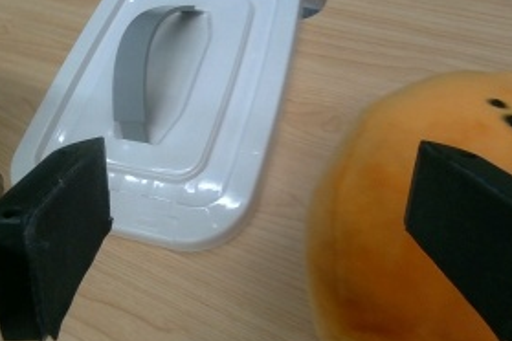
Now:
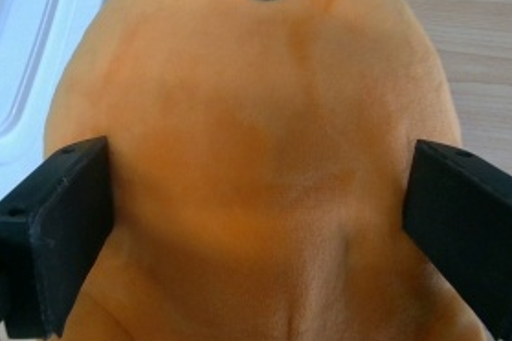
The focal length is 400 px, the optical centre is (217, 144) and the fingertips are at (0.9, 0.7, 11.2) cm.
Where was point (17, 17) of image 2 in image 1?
[203, 77]
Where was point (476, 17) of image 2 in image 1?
out of view
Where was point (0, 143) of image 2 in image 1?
[188, 186]
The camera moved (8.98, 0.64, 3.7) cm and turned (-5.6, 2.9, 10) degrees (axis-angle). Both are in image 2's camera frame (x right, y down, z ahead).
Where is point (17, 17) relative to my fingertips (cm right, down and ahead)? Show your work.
Match in image 1: (203, 77)
Lens distortion: small
Corrected for the turn = (203, 77) rotated by (5.6, -2.9, -10) degrees = (167, 41)
Parallax in x = 167 - 17 = 150 px
Pixels from centre = 167 - 217 = -50 px
Depth = (focal length * move right - pixels from centre * move ahead) / parallax = (400 * 8.98 - (-50) * 3.7) / 150 = (3592 - (-185)) / 150 = 3777 / 150 = 25.2 cm
Right of the camera = (x - centre x) * depth / focal length = (17 - 217) * 25.2 / 400 = -12.6 cm
Down from the camera = (y - centre y) * depth / focal length = (17 - 144) * 25.2 / 400 = -8.0 cm
From the fingertips = (right, down, depth) - fingertips = (-12.6, -8.0, 25.2) - (0.9, 0.7, 11.2) = (-13.5, -8.7, 14.0) cm
Between the fingers? no
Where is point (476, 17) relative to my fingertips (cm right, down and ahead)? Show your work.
Match in image 1: out of view, so can't triangulate
Depth ≈ 19.4 cm
Right of the camera = (x - centre x) * depth / focal length = (476 - 217) * 19.4 / 400 = 12.6 cm
Down from the camera = (y - centre y) * depth / focal length = (17 - 144) * 19.4 / 400 = -6.2 cm
From the fingertips = (right, down, depth) - fingertips = (12.6, -6.2, 19.4) - (0.9, 0.7, 11.2) = (11.7, -6.9, 8.2) cm
Between the fingers? no
